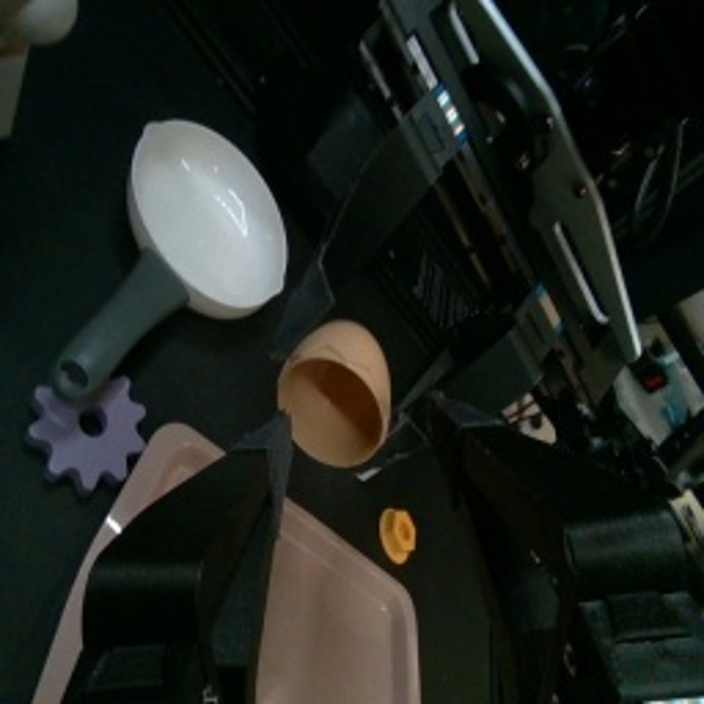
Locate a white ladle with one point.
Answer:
(199, 226)

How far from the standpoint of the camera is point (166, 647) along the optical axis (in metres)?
0.069

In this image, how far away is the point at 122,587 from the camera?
69 millimetres

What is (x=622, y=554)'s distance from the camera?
72mm

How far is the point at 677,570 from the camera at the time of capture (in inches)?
2.83

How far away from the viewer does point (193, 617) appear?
68 mm

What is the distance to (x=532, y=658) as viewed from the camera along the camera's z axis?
99mm
